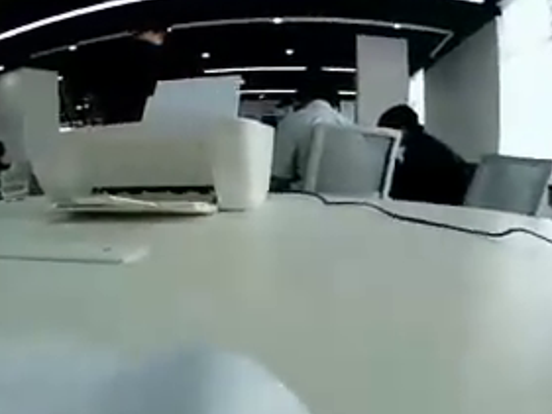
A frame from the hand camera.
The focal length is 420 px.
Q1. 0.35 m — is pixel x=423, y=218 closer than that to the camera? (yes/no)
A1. No.

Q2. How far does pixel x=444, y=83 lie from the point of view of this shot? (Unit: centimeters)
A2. Around 569.7 cm.

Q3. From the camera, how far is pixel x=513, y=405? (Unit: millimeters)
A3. Around 147 mm.

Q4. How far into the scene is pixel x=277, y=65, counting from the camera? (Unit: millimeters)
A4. Around 6066 mm.

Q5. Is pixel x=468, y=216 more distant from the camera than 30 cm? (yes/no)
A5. Yes.

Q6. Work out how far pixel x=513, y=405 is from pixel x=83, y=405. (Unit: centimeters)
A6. Around 18.7 cm.

